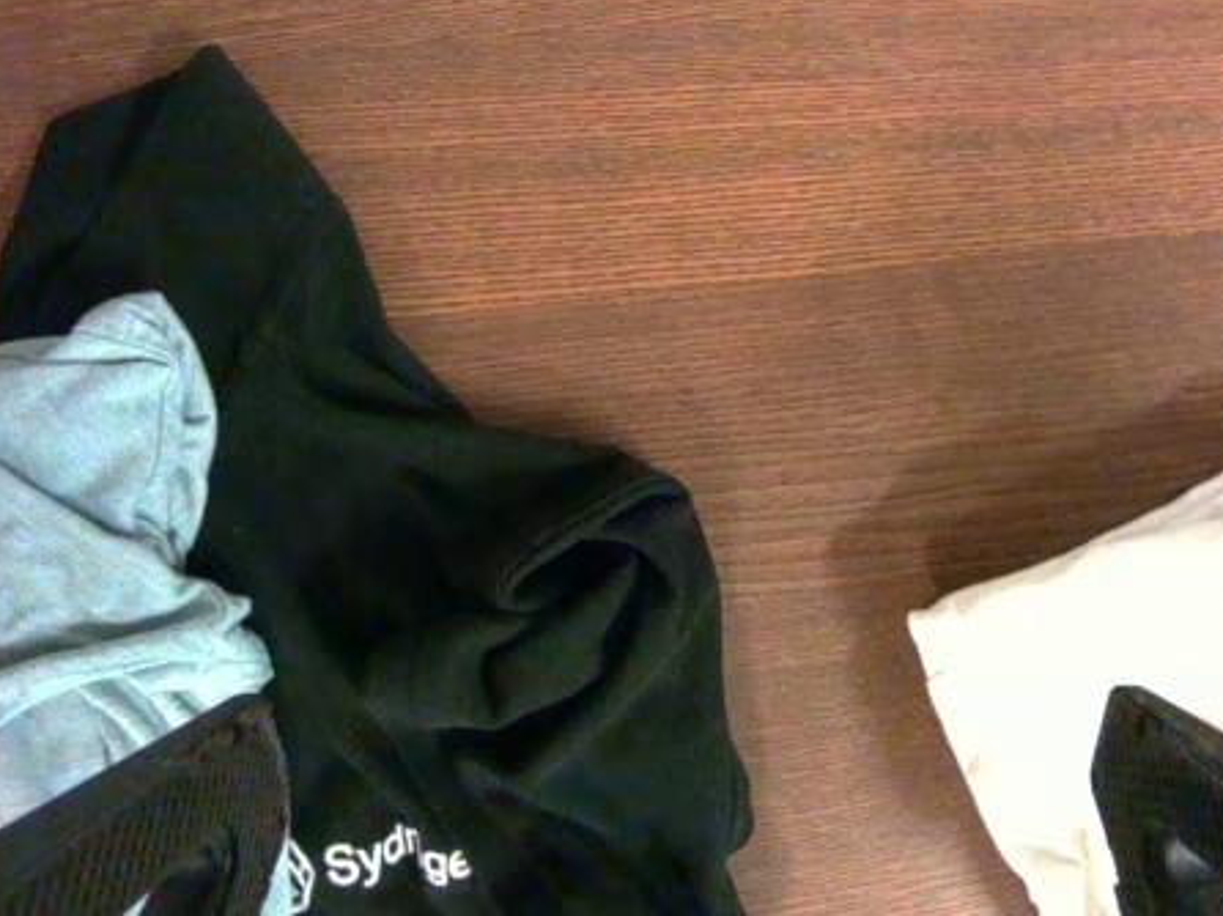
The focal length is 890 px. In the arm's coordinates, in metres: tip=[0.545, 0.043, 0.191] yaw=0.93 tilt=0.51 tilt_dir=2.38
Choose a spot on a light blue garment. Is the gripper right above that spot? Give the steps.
Light blue garment: pixel (26, 643)
Where the gripper would land: (652, 566)
Offset right in the image ≈ -0.168 m
Offset up in the image ≈ -0.021 m
Image right, in the arm's axes = (cos(yaw), sin(yaw)) = (cos(0.93), sin(0.93)) = (0.598, 0.802)
Image up, in the arm's axes = (-sin(yaw), cos(yaw)) = (-0.802, 0.598)
Move = offset right · image right + offset up · image up = -0.168 · (0.598, 0.802) + (-0.021) · (-0.802, 0.598) = (-0.084, -0.147) m
New position = tip + move = (0.545, 0.043) + (-0.084, -0.147) = (0.461, -0.104) m
Distance to move = √((-0.084)² + (-0.147)²) = 0.169 m
Lined up (within 0.02 m)? 0.169 ≥ 0.02, so no
